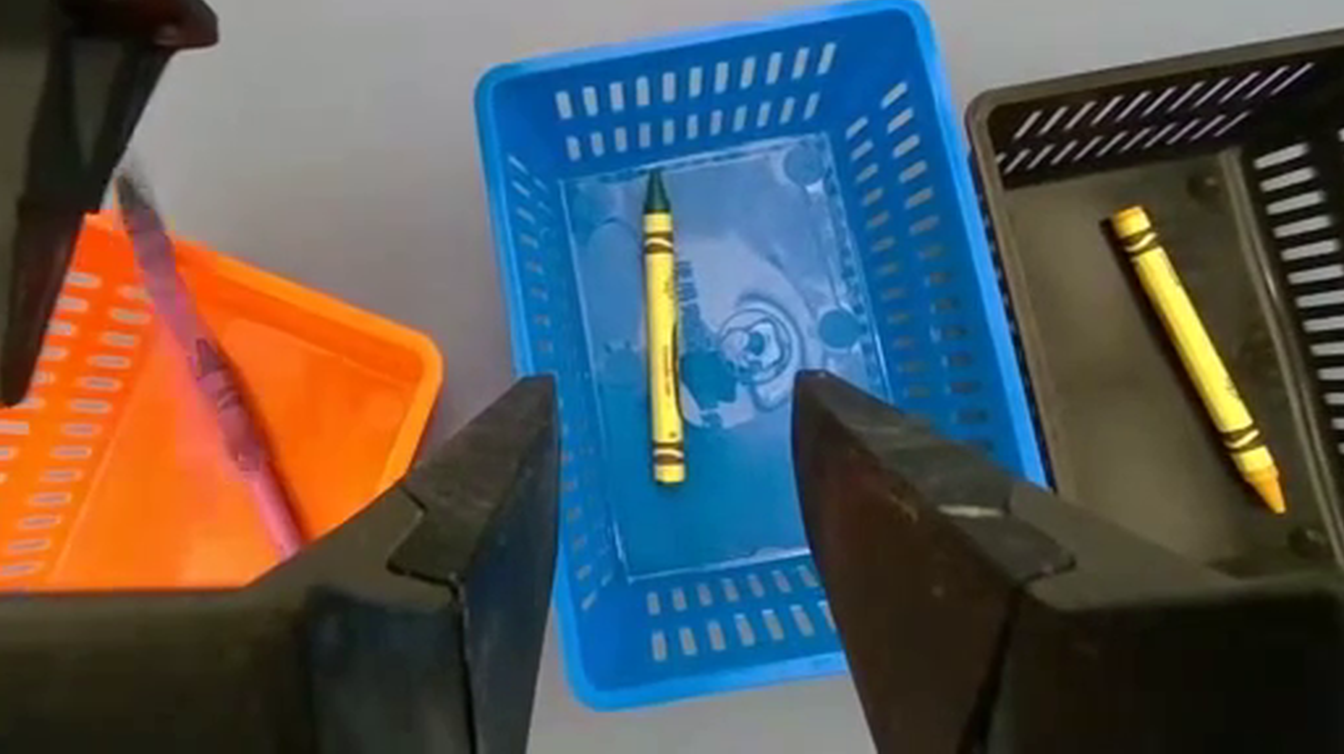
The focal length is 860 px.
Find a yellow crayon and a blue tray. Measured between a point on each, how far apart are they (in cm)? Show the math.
Yellow crayon: pixel (658, 346), depth ≈ 24.6 cm
Blue tray: pixel (907, 205), depth ≈ 22.6 cm
Gap across the image ≈ 7.5 cm
Depth gap = 24.6 - 22.6 = 2.0 cm
Straight-line distance = √(gap across the image² + depth gap²) = √(7.5² + 2.0²) = 7.8 cm
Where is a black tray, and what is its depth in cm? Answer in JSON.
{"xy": [1329, 205], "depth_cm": 22.9}
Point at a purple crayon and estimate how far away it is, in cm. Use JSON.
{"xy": [208, 378], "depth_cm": 25.1}
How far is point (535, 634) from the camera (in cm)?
9.0
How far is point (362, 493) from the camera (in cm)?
25.2
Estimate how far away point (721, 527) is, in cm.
24.6
